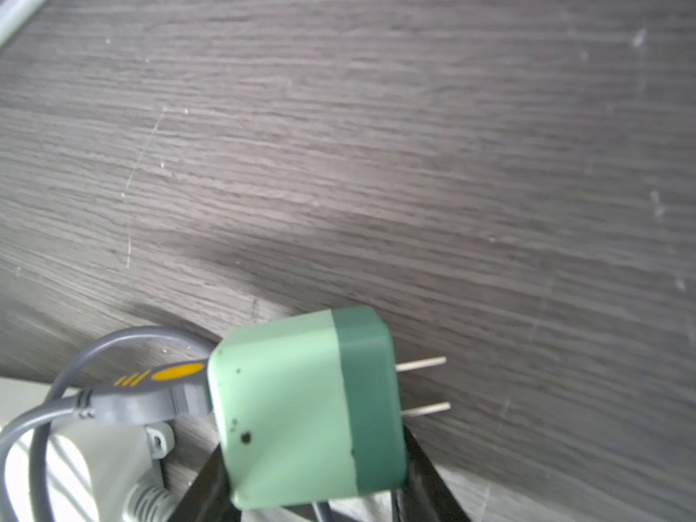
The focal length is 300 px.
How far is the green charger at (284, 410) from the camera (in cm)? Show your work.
Physical span ≈ 4.2 cm
Opposite edges: (216, 421), (399, 394)
Span in the image = sqrt((399 - 216)^2 + (421 - 394)^2) = 185 px
Distance = focal length * physical span / span in the image = 300 * 4.2 / 185 = 6.8 cm
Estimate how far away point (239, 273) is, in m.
0.104
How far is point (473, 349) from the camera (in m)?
0.084
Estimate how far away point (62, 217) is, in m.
0.130
